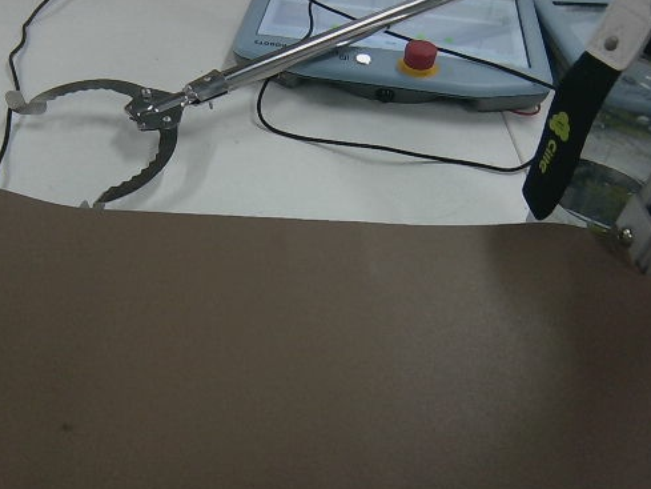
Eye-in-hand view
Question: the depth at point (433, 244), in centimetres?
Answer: 31

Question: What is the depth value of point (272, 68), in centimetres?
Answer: 55

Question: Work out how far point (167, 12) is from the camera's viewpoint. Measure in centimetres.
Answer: 69

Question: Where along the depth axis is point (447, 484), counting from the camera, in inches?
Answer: 9

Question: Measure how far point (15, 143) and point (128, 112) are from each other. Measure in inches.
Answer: 4

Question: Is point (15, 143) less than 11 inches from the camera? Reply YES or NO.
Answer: NO

